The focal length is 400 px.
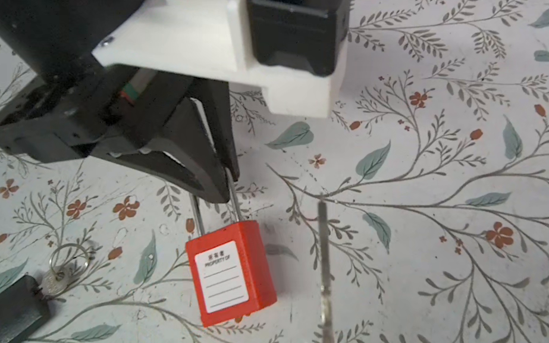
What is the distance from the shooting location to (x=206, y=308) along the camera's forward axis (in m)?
0.226

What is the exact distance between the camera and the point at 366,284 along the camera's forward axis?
9.18 inches

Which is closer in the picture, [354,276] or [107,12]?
[107,12]

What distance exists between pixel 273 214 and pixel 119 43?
0.141 meters

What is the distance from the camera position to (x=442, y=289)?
8.77 inches

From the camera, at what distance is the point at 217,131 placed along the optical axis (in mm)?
216

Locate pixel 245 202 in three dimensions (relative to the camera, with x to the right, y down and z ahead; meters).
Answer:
(-0.017, 0.019, 0.273)

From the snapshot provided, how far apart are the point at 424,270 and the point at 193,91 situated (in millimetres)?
160

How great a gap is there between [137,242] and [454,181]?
8.28 inches

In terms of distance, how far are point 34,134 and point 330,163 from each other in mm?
169

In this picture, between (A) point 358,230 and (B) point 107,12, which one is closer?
(B) point 107,12

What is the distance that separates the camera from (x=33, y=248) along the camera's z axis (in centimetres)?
29.0

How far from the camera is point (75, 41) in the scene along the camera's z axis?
6.25 inches

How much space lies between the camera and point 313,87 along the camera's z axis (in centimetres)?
14.4

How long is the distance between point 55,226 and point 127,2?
18.5 cm

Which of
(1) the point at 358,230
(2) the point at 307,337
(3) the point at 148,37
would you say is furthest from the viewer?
(1) the point at 358,230

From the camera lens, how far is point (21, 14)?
152mm

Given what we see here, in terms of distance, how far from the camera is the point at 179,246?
0.269 meters

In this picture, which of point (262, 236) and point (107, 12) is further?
point (262, 236)

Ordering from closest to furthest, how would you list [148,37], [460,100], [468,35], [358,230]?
[148,37] < [358,230] < [460,100] < [468,35]

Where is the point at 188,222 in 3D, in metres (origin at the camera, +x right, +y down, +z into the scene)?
(-0.054, 0.031, 0.276)

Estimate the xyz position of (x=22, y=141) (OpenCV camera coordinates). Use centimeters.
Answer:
(-9.6, -1.1, 17.1)

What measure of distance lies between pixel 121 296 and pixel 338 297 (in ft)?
0.436
